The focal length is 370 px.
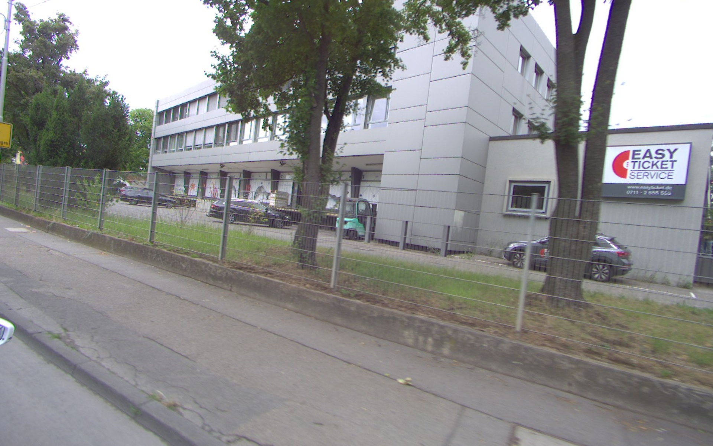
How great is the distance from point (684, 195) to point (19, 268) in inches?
722

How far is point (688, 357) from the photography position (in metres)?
3.88

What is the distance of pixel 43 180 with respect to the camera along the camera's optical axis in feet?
39.7

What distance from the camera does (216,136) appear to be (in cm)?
3469

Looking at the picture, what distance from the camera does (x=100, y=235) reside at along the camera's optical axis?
8934 millimetres

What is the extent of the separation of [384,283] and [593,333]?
105 inches

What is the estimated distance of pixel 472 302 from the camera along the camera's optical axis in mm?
4862

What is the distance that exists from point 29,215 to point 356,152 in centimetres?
1445

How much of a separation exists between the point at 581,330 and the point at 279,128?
16.9ft

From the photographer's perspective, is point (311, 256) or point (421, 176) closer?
point (311, 256)

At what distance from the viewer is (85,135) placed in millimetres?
12933

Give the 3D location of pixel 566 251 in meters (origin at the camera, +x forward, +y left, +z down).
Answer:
(5.04, -2.87, 0.25)

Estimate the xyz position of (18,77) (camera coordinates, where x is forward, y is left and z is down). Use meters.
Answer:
(16.98, 15.76, -6.95)

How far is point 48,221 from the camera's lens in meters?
10.9

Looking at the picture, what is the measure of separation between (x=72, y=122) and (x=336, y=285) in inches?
557

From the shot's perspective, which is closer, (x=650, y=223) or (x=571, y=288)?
(x=571, y=288)

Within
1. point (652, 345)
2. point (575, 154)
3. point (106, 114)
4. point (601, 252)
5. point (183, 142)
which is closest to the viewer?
point (652, 345)

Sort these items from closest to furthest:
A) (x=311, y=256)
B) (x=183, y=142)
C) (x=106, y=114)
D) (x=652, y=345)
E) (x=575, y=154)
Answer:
(x=652, y=345) < (x=575, y=154) < (x=311, y=256) < (x=106, y=114) < (x=183, y=142)

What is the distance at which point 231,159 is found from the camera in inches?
1240

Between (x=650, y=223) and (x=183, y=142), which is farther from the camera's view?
(x=183, y=142)

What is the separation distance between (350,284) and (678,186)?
13.6m

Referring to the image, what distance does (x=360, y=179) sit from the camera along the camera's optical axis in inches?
967

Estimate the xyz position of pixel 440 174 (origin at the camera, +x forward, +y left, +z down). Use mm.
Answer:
(16571, -3736, -2536)
